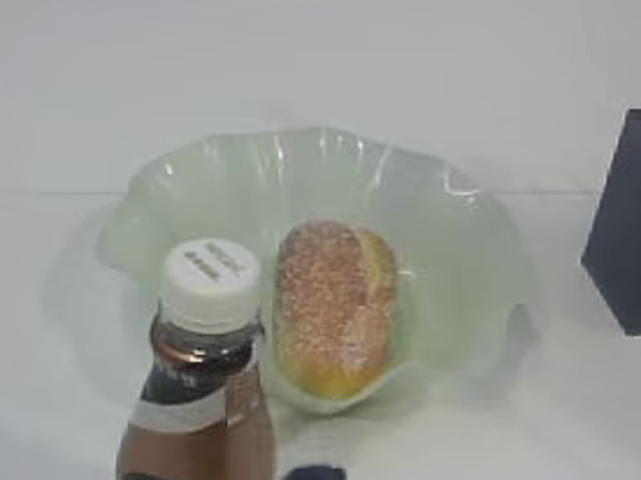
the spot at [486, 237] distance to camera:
63 cm
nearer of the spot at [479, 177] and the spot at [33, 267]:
The spot at [33, 267]
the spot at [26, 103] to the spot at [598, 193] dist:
38 cm
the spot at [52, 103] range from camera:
77 cm
